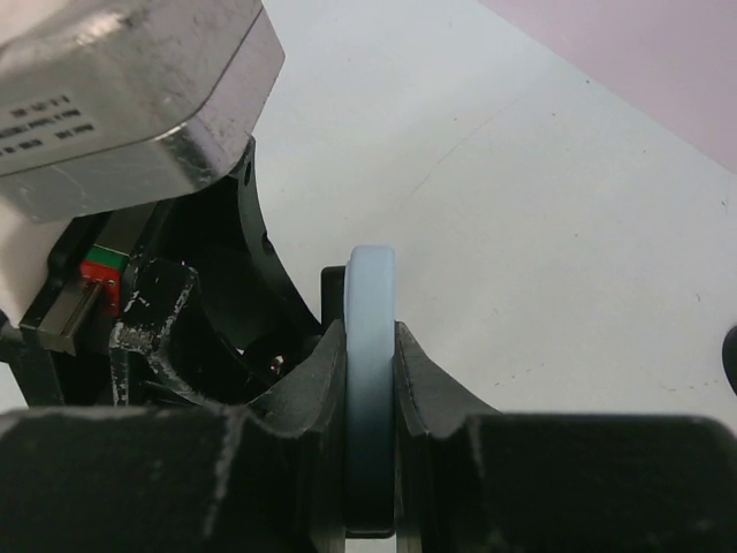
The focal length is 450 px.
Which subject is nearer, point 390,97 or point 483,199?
point 483,199

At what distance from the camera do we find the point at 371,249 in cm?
11.9

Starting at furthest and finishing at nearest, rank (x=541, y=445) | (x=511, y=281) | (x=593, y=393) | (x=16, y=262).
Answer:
(x=511, y=281)
(x=593, y=393)
(x=16, y=262)
(x=541, y=445)

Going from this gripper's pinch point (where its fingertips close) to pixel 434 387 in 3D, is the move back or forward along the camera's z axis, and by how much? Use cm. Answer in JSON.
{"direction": "back", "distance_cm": 6.0}

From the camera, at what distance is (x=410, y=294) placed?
0.395 metres

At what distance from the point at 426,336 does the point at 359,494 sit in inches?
11.22

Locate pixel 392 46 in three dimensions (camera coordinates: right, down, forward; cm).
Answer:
(2.3, -29.2, 56.0)

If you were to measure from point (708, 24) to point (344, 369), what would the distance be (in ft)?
1.911

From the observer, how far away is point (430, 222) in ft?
1.427

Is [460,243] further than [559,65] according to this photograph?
No

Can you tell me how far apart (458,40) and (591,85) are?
0.180 m

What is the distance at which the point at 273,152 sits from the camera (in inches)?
17.86

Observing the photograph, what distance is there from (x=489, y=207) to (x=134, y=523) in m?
0.454

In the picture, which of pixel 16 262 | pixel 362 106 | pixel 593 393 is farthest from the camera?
pixel 362 106

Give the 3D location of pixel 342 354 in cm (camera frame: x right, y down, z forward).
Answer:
(-0.8, 1.8, 11.1)

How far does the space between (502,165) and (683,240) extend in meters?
0.204

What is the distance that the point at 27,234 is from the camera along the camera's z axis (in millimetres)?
92

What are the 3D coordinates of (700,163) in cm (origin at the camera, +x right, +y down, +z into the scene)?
(38.9, -13.9, 53.0)

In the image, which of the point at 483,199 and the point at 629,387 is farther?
the point at 483,199

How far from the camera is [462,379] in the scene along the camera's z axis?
0.363 metres

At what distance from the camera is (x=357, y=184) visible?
1.467 ft

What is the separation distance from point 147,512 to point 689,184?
622 millimetres

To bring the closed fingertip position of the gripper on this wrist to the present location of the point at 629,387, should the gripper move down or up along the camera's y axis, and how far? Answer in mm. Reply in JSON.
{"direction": "down", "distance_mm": 75}

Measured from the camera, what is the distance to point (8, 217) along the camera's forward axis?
8.9 centimetres

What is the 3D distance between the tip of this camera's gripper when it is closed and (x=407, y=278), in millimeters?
256

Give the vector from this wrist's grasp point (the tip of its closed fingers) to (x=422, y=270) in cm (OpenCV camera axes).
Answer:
(4.5, -2.5, 25.9)

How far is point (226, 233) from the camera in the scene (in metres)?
0.136
